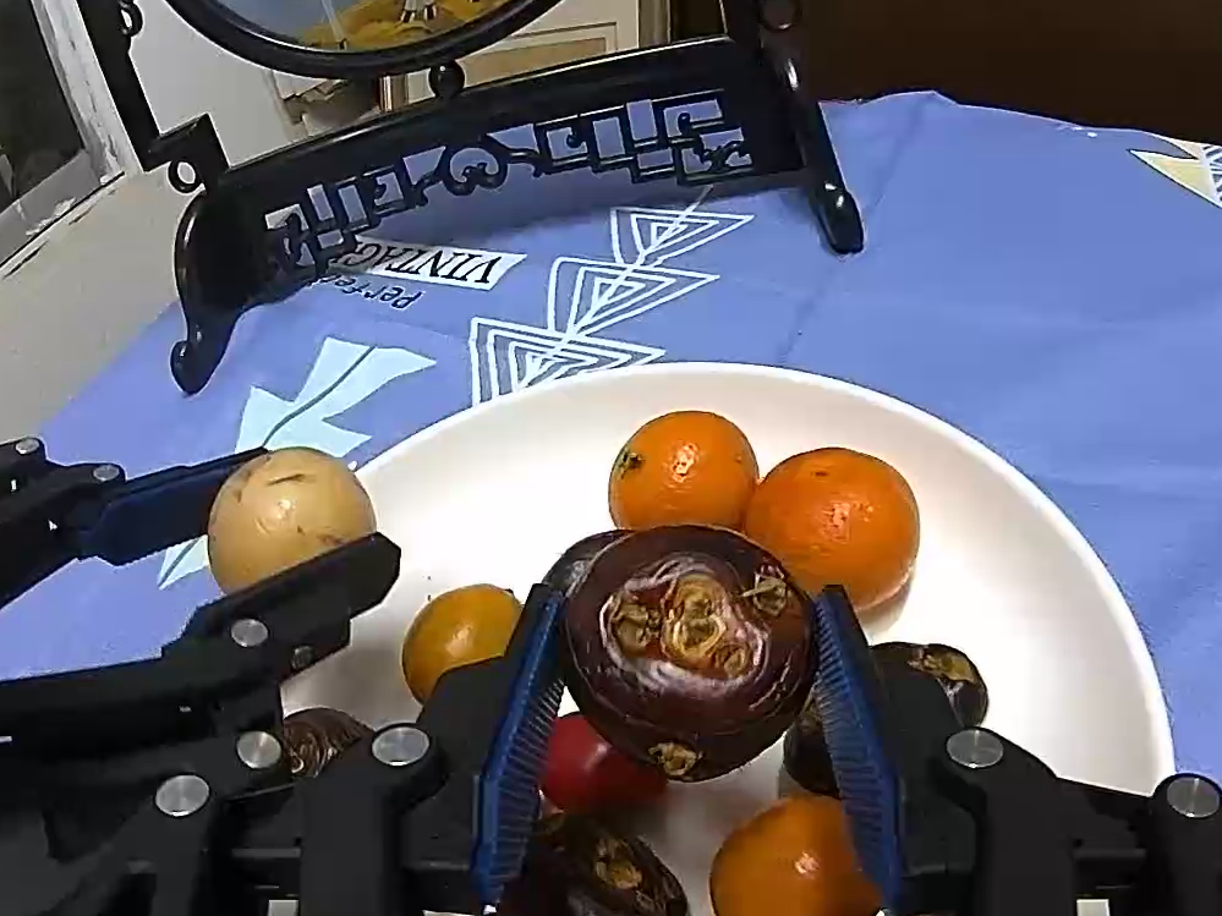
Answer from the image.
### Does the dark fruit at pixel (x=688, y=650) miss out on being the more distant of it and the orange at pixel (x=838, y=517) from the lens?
yes

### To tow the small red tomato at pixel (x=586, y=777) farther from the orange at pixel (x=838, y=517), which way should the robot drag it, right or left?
left

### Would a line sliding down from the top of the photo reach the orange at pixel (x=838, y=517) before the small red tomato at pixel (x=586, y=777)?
yes

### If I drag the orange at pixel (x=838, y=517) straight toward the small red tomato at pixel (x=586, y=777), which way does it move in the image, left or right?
left

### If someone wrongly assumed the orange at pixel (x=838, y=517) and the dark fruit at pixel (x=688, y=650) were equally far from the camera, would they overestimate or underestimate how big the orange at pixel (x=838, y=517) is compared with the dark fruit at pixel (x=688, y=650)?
underestimate

